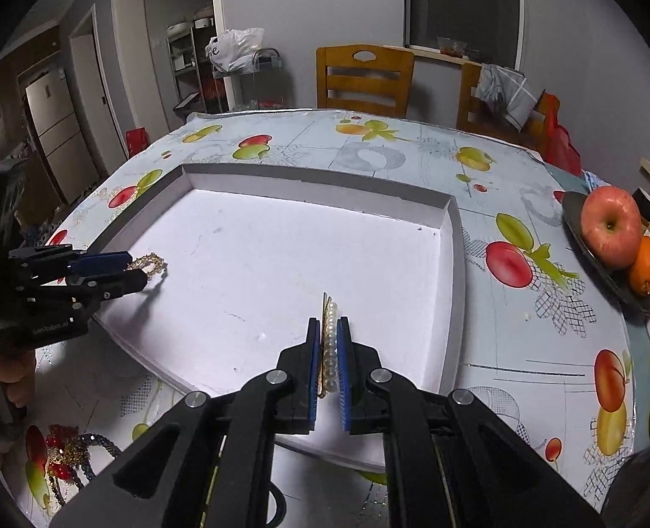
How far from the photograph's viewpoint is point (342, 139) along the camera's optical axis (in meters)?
0.358

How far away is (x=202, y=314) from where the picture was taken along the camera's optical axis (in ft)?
0.548

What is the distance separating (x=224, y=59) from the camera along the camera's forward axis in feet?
2.668

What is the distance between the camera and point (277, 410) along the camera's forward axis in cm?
6.5

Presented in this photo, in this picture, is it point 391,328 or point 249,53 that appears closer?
point 391,328

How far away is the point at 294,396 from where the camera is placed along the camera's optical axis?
7.0 cm

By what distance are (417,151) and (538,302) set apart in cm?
25.9

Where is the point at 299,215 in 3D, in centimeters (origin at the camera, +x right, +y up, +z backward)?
(-2.3, 4.3, -23.1)

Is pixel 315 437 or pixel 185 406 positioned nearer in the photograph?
pixel 185 406

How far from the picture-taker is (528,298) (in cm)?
16.4

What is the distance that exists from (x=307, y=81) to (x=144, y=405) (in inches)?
53.12

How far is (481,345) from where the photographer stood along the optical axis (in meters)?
0.144

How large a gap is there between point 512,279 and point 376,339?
132 mm

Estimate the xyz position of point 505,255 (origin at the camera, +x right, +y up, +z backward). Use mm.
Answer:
(163, 8, -196)

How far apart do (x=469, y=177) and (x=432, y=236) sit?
149mm

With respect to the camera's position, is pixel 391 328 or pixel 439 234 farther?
pixel 439 234

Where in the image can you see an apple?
(610,232)

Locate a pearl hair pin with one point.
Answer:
(330, 346)

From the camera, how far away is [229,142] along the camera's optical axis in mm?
382
